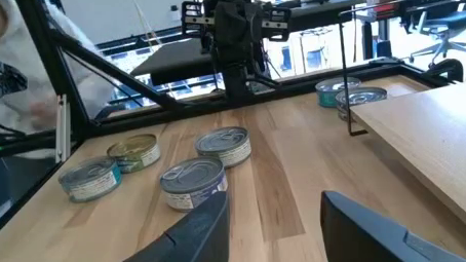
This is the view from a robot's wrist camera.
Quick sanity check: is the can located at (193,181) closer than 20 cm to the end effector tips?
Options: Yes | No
No
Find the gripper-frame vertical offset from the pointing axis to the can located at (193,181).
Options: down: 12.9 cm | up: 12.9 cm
down: 12.9 cm
